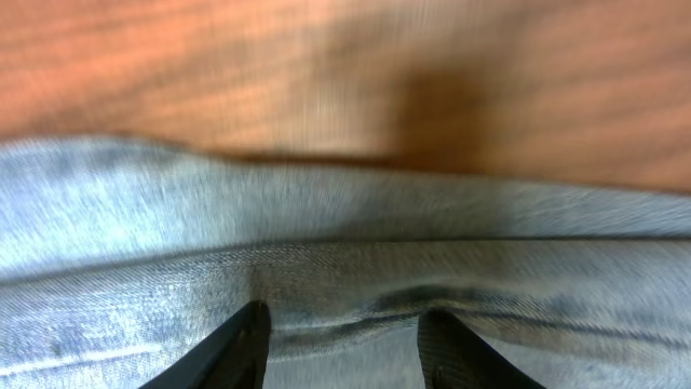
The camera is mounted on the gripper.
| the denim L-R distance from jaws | left: 0.054 meters |
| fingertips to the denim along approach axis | 0.016 meters |
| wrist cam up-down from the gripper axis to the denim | up: 0.018 meters |
